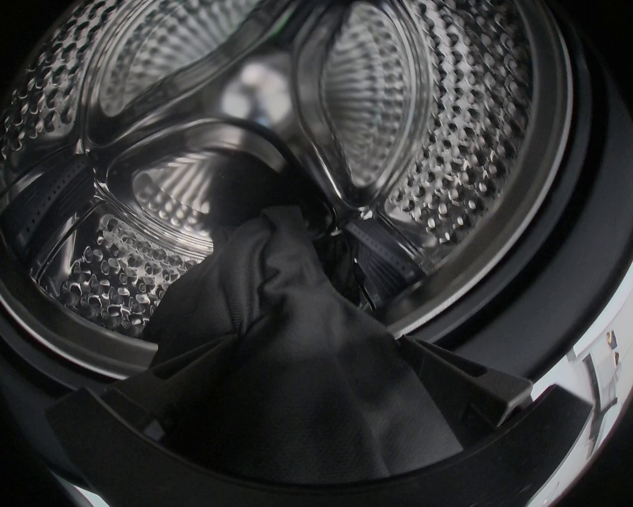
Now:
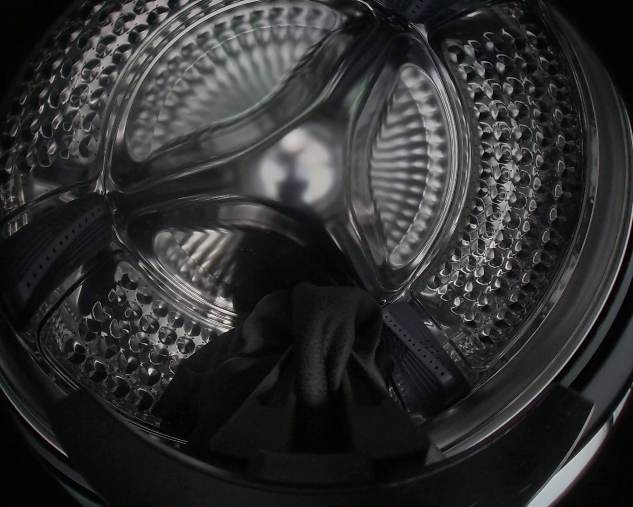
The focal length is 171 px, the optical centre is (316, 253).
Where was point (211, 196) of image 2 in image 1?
[180, 128]
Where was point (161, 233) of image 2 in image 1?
[138, 175]
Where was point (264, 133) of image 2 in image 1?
[220, 67]
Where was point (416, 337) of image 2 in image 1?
[383, 244]
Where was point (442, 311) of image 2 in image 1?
[405, 220]
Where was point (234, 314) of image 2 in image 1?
[214, 244]
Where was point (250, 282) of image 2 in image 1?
[224, 208]
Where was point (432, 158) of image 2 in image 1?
[387, 82]
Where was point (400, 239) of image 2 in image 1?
[361, 158]
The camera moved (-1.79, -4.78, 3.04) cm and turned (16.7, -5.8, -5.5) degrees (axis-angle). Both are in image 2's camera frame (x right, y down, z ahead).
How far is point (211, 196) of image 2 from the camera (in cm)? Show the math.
Same point in image 1: (180, 128)
Lens distortion: too large to triangulate
Depth ≈ 15.0 cm
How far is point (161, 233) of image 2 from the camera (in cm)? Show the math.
Same point in image 1: (138, 175)
Lens distortion: too large to triangulate
Depth ≈ 17.0 cm
